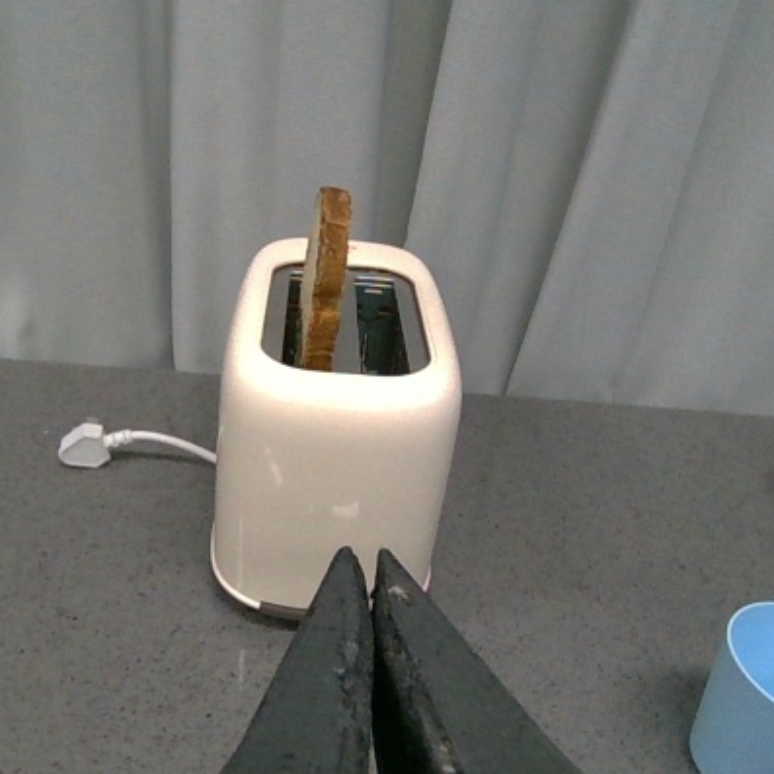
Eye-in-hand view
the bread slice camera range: 15.0 in
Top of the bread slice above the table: 9.3 in
